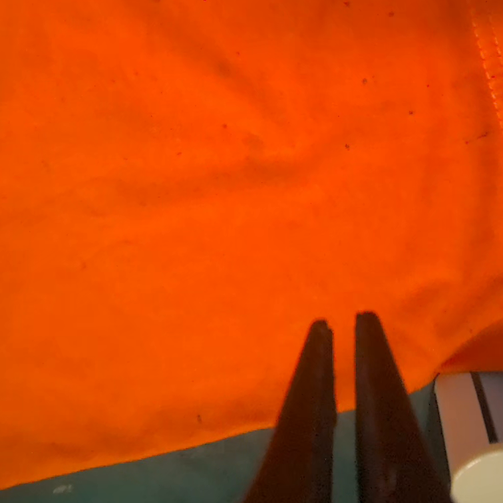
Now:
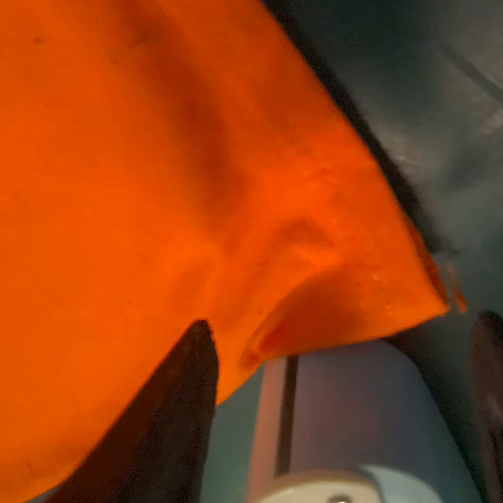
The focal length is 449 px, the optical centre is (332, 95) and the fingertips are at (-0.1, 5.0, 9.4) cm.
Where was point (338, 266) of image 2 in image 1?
out of view
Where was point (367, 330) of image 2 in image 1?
out of view
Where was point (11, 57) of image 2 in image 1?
[390, 116]
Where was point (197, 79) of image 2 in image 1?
[496, 167]
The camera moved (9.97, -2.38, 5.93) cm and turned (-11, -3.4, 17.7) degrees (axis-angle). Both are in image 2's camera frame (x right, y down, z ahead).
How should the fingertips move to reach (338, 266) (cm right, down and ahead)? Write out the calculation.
In image 1: out of view, so can't triangulate
Depth by eye ≈ 11.3 cm
Right of the camera ≈ 0.2 cm
Down from the camera ≈ 4.1 cm
Offset = (right, down, depth) − fingertips = (0.2, 4.1, 11.3) − (-0.1, 5.0, 9.4) = (0.3, -0.9, 1.9) cm
Would the fingertips close on that exact spot? no
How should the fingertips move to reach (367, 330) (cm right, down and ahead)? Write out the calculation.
In image 1: out of view, so can't triangulate
Depth by eye ≈ 11.4 cm
Right of the camera ≈ 0.9 cm
Down from the camera ≈ 5.6 cm
Offset = (right, down, depth) − fingertips = (0.9, 5.6, 11.4) − (-0.1, 5.0, 9.4) = (1.0, 0.6, 2.0) cm
Would the fingertips close on that exact spot? maybe
